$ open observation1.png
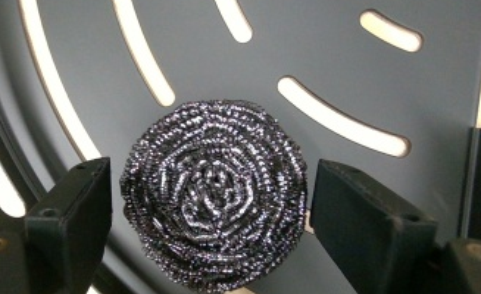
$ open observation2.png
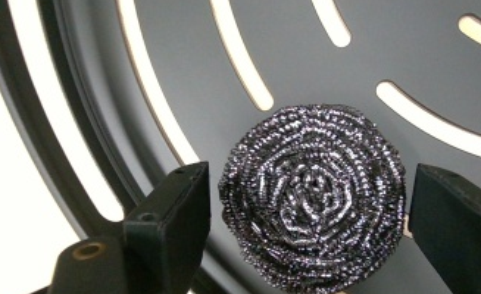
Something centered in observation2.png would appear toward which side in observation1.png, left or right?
Left.
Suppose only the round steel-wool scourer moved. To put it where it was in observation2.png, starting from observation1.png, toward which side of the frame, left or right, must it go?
Right.
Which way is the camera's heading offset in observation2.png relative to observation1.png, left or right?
Left.
